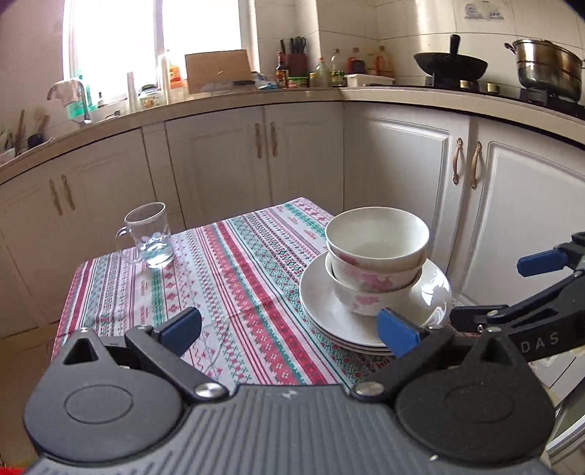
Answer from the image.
Let me know the depth of the spot at (140, 48). Give it in inches. Answer: 39.6
how far away is the spot at (344, 111) from the camera in this shot
Give it in inches. Answer: 42.5
What is the true 3D distance from the spot at (347, 31) to the spot at (384, 202)? Give it in inches. Answer: 39.8
So how far away from us is the spot at (361, 50) in this picture? Give it in inches. Answer: 46.6
Judging from the image, how far is the spot at (344, 111) from the spot at (198, 94)? Give it in inches. Answer: 28.4
